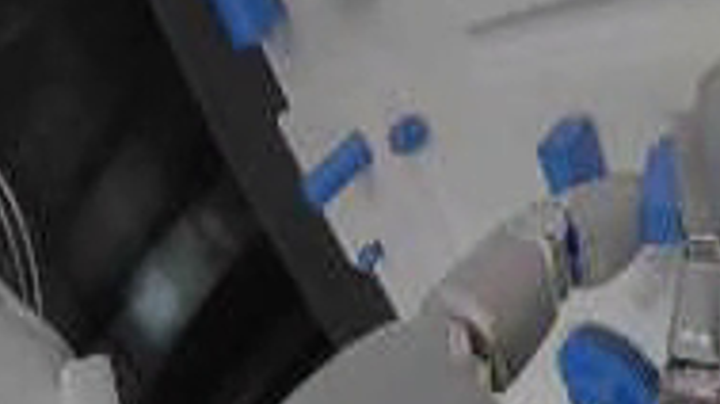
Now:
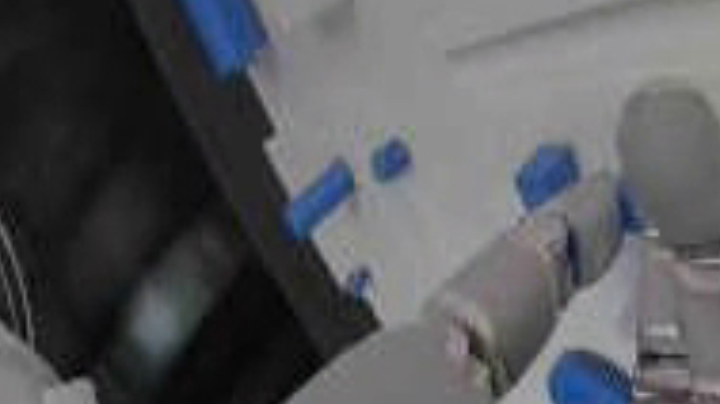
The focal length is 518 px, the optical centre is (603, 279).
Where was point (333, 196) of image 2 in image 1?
[347, 170]
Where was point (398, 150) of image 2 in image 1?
[415, 125]
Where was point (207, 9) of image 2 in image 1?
out of view
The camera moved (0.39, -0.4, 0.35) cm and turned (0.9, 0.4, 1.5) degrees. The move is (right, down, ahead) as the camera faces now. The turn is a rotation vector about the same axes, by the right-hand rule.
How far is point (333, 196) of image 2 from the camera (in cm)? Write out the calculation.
Same point in image 1: (347, 170)
Lens distortion: too large to triangulate
Depth ≈ 23.3 cm
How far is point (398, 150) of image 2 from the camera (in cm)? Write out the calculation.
Same point in image 1: (415, 125)
Lens distortion: too large to triangulate
Depth ≈ 21.5 cm
